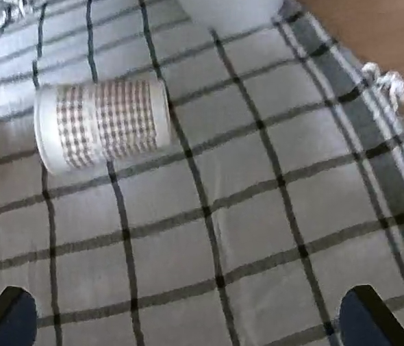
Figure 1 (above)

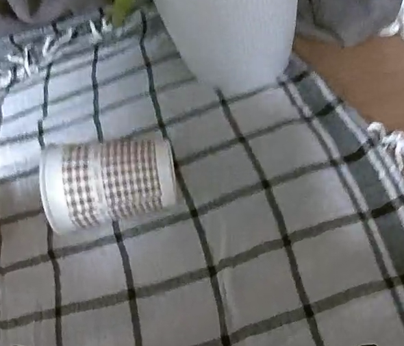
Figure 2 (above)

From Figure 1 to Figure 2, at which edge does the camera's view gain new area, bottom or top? Top
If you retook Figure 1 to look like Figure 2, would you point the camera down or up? Up
